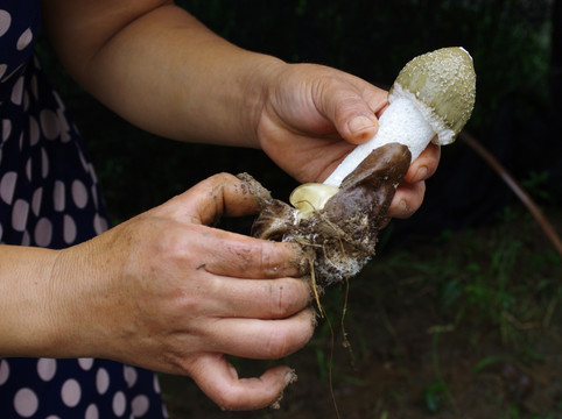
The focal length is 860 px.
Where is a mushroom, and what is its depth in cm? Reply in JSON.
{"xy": [374, 167], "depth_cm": 43.2}
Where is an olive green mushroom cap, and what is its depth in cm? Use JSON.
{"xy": [440, 90], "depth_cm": 43.4}
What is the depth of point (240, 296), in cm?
36.8
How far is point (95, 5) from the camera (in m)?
0.487
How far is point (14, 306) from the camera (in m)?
0.365
